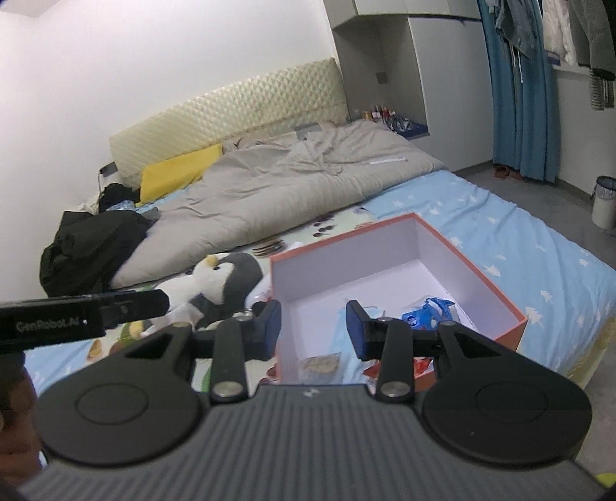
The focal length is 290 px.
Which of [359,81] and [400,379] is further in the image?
[359,81]

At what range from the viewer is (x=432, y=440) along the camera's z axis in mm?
40

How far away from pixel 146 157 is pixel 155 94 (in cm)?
48.4

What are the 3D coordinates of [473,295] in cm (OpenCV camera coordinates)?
(24.9, 8.8, 38.7)

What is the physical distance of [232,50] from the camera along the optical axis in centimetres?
169.0

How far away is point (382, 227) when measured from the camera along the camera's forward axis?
1.814ft

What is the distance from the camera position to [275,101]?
1858 mm

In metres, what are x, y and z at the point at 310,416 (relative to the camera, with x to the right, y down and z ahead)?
(0.000, 0.035, 0.048)

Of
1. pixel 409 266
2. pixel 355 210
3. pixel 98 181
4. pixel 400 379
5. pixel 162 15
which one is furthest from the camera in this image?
pixel 98 181

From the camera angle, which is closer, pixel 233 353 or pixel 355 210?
pixel 233 353

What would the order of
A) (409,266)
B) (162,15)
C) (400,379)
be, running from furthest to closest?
(162,15) > (409,266) > (400,379)

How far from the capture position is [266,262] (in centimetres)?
74.1

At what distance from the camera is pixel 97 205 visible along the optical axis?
5.415ft

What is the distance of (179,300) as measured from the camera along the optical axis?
0.531 metres

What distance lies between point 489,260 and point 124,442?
2.109 ft

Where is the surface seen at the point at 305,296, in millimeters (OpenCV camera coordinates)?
(-16, 122, 594)

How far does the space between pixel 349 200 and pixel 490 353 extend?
0.822 meters

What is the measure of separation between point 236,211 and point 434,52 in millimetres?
1705

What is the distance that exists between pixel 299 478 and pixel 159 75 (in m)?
2.316

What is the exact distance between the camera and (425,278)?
1.783 feet

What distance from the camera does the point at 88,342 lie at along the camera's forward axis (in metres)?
0.593

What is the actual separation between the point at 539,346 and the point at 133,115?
2.478 meters
